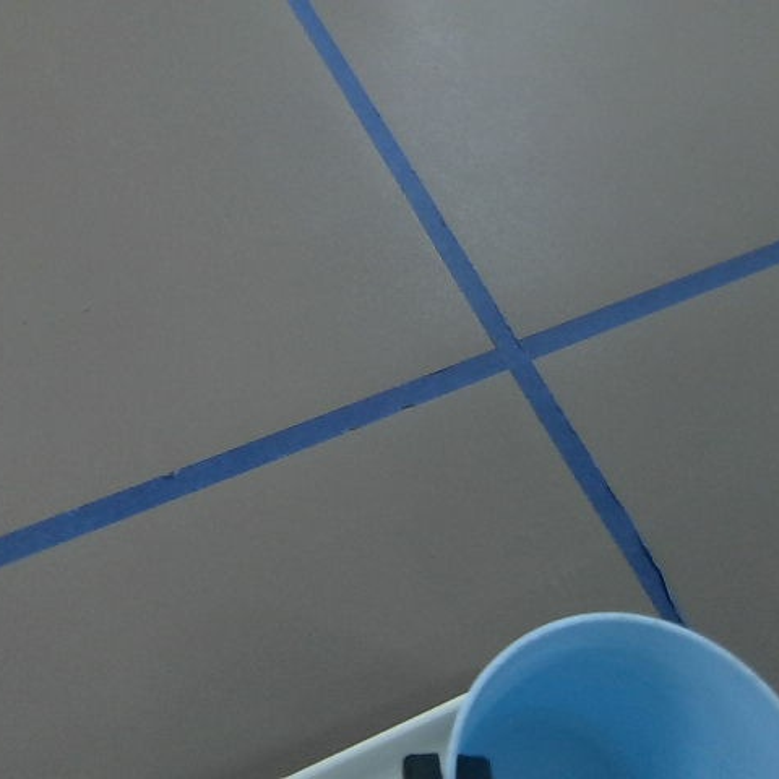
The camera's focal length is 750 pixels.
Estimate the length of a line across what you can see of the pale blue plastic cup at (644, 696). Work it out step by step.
Real size ≈ 6.9 cm
Opposite edges: (466, 696), (774, 696)
Apparent size = 774 - 466 = 308 px
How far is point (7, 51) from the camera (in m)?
0.34
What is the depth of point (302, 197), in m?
0.32
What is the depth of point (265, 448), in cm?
26.3
